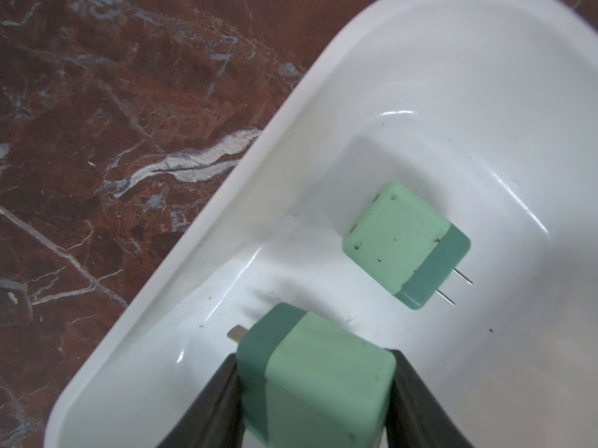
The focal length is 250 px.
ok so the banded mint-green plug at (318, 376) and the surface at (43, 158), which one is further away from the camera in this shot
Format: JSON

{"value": "surface at (43, 158)"}

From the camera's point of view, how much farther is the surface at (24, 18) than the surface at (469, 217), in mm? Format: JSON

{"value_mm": 32}

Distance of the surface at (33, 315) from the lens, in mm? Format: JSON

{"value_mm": 182}

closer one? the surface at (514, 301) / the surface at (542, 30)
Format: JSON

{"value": "surface at (542, 30)"}

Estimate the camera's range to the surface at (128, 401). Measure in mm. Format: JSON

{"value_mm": 132}

